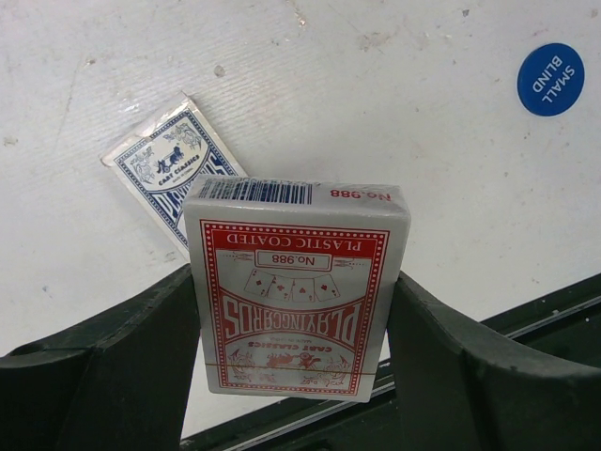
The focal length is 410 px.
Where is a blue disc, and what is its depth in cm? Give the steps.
Pixel: (550, 80)
Opposite edges: (551, 43), (551, 116)
Size in pixels = 116 − 43 = 73 px
Physical size ≈ 4.9 cm
Depth = focal length × physical size ÷ size in pixels = 410 × 4.9 ÷ 73 = 27.5 cm
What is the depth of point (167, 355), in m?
0.105
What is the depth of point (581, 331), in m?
0.338
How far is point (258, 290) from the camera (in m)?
0.131
